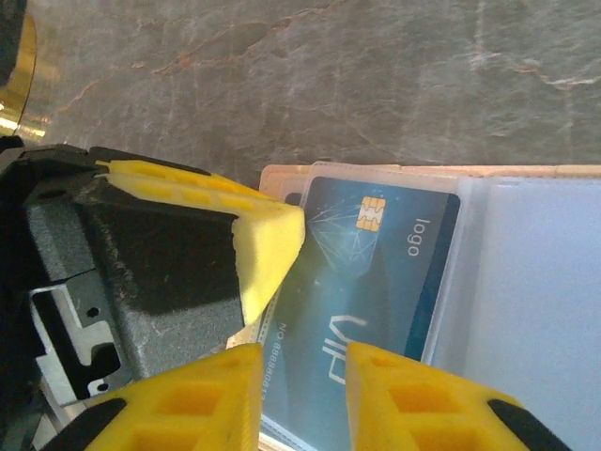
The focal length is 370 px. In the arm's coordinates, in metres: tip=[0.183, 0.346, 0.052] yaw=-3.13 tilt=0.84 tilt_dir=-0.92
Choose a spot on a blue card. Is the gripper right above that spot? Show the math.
Blue card: pixel (376, 272)
Going straight down, the gripper lands at: (355, 346)
Gap right in the image ~ 0.008 m
Gap up in the image ~ 0.023 m
Image right, in the arm's axes = (cos(yaw), sin(yaw)) = (cos(-3.13), sin(-3.13)) = (-1.000, -0.012)
Image up, in the arm's axes = (-sin(yaw), cos(yaw)) = (0.012, -1.000)
Move = gap right * image right + gap up * image up = 0.008 * (-1.000, -0.012) + 0.023 * (0.012, -1.000) = (-0.008, -0.023) m
Goal = tip + move = (0.183, 0.346) + (-0.008, -0.023) = (0.175, 0.323) m
Distance to move = sqrt((-0.008)**2 + (-0.023)**2) = 0.024 m
Lined up (within 0.02 m)? 0.024 >= 0.02, so no
